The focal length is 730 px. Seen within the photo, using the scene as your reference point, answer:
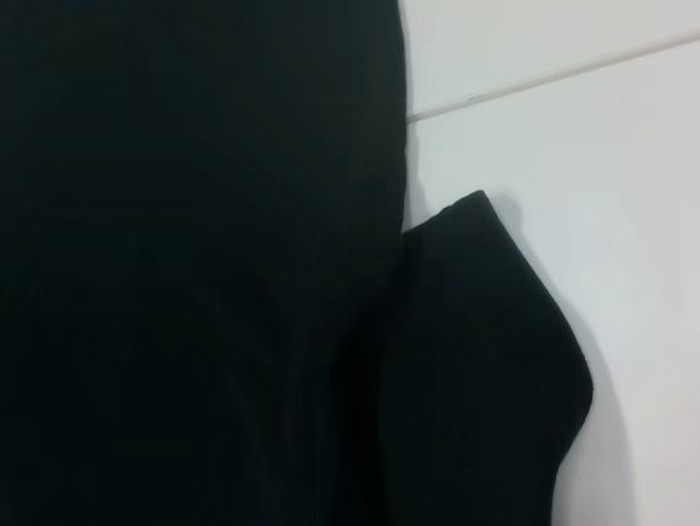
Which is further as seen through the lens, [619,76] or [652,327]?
[619,76]

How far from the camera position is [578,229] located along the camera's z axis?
0.792 feet

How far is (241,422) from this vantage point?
0.25 metres

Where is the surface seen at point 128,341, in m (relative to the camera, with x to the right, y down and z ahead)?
(-0.086, 0.031, 0.288)

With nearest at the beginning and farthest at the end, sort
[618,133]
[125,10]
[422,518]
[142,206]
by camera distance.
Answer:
[422,518]
[618,133]
[142,206]
[125,10]

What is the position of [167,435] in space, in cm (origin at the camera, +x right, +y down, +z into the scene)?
(-6.4, 6.1, 25.9)

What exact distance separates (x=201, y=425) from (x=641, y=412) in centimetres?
14.3

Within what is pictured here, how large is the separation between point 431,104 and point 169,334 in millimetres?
136

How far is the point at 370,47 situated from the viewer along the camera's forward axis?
12.58 inches

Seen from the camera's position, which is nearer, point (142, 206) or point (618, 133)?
point (618, 133)

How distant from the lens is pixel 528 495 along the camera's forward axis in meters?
0.20

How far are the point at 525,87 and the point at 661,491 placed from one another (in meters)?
0.15

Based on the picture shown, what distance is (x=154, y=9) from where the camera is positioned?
39.6 centimetres

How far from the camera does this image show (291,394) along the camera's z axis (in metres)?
0.25

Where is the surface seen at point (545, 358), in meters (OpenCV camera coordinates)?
(0.059, 0.029, 0.222)

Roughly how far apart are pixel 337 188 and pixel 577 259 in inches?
3.83

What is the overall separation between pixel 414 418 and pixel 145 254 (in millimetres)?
142

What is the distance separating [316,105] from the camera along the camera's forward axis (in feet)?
1.03

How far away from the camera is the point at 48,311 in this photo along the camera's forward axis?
0.31 metres

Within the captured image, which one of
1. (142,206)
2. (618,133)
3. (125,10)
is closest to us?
(618,133)

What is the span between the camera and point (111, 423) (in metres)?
0.27

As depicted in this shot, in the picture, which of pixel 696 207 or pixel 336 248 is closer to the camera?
pixel 696 207

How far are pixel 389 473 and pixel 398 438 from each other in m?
0.01
